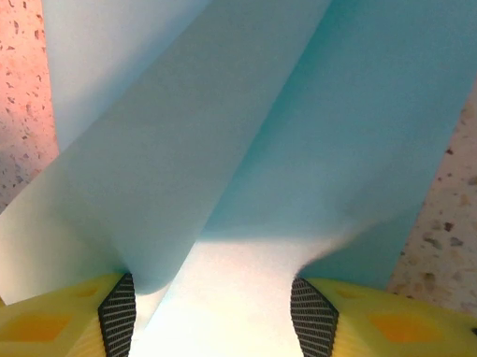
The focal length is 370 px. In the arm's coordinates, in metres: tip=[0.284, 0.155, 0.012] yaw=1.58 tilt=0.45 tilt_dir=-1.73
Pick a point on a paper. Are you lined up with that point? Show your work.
Paper: at (286, 114)
Going straight down, the gripper lands at: (229, 271)
Gap right in the image ≈ 0.013 m
Gap up in the image ≈ 0.047 m
Image right, in the arm's axes = (cos(yaw), sin(yaw)) = (cos(1.58), sin(1.58)) = (-0.009, 1.000)
Image up, in the arm's axes = (-sin(yaw), cos(yaw)) = (-1.000, -0.009)
Move = gap right · image right + gap up · image up = 0.013 · (-0.009, 1.000) + 0.047 · (-1.000, -0.009) = (-0.047, 0.013) m
Target = tip + move = (0.284, 0.155) + (-0.047, 0.013) = (0.237, 0.168) m
Length of the move = √((-0.047)² + 0.013²) = 0.049 m
Lined up (within 0.02 m)? 0.049 ≥ 0.02, so no
